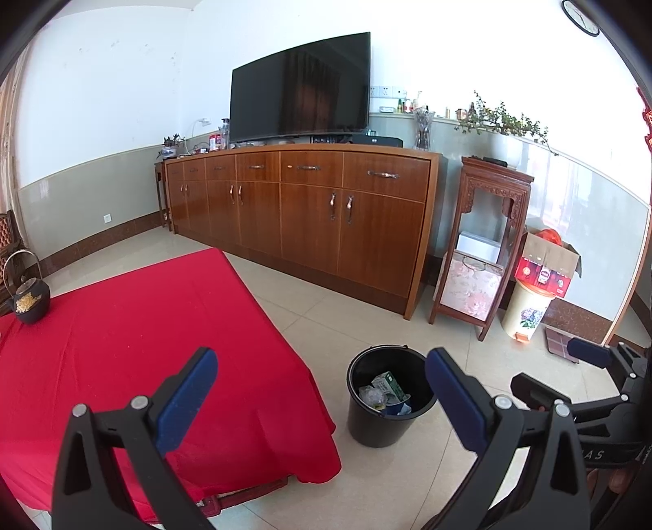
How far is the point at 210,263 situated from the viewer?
60.7cm

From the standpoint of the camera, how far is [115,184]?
183.8 cm

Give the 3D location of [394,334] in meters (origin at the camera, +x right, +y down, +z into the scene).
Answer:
(0.340, 0.247, 1.063)

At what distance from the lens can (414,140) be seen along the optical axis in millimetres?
1142

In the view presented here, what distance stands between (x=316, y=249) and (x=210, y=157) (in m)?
1.044

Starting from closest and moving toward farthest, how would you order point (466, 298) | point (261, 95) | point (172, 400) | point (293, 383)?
point (172, 400) → point (293, 383) → point (466, 298) → point (261, 95)

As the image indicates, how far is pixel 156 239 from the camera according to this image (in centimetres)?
211.9

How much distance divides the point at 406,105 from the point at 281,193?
2.888 feet

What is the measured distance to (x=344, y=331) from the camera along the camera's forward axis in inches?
42.43

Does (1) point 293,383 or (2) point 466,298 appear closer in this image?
(1) point 293,383

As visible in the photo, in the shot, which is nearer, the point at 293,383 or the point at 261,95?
the point at 293,383

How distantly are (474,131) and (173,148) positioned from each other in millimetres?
2698

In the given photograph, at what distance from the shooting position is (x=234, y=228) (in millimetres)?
1627

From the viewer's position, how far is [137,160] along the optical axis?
1.944 metres

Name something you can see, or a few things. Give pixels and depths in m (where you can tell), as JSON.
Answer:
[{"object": "dark kettle", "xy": [31, 300]}, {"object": "long wooden sideboard", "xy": [306, 212], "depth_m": 1.244}, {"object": "red-clothed counter", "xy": [143, 326], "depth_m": 0.378}, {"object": "television", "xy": [300, 88], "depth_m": 1.225}]

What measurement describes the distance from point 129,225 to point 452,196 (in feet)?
9.871

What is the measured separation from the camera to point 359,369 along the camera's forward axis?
639 mm

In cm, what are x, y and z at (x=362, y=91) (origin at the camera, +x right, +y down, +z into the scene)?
(23.8, -100.5, 105.0)
